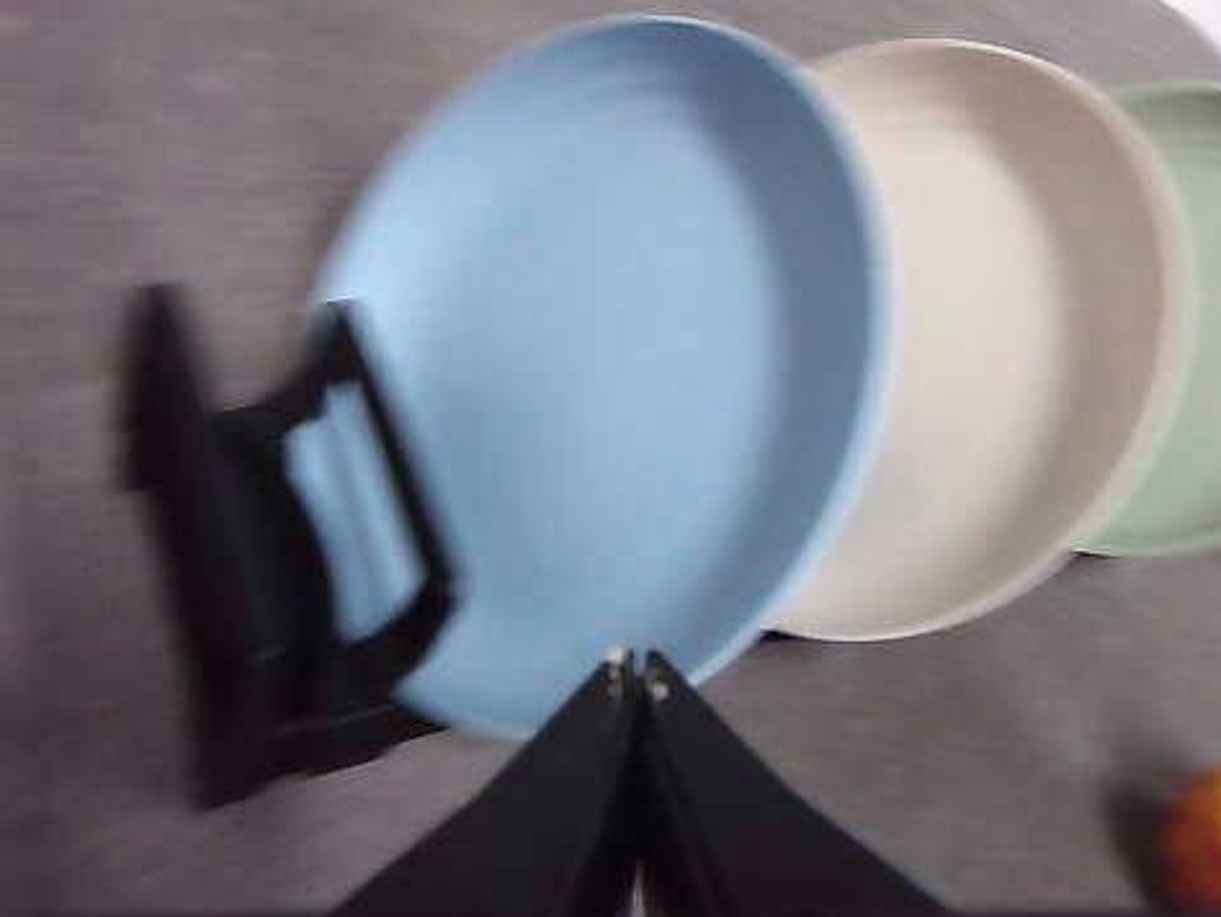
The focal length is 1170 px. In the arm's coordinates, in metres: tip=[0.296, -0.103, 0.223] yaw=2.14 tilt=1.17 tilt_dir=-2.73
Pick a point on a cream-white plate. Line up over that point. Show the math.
Cream-white plate: at (1026, 328)
Spot straight below the gripper: below the image
Offset right in the image ≈ 0.160 m
Offset up in the image ≈ 0.216 m
Image right, in the arm's axes = (cos(yaw), sin(yaw)) = (cos(2.14), sin(2.14)) = (-0.539, 0.842)
Image up, in the arm's axes = (-sin(yaw), cos(yaw)) = (-0.842, -0.539)
Move = offset right · image right + offset up · image up = 0.160 · (-0.539, 0.842) + 0.216 · (-0.842, -0.539) = (-0.268, 0.018) m
New position = tip + move = (0.296, -0.103) + (-0.268, 0.018) = (0.028, -0.085) m
Distance to move = √((-0.268)² + 0.018²) = 0.269 m
Lined up to begin with (within 0.02 m)? 0.269 ≥ 0.02, so no
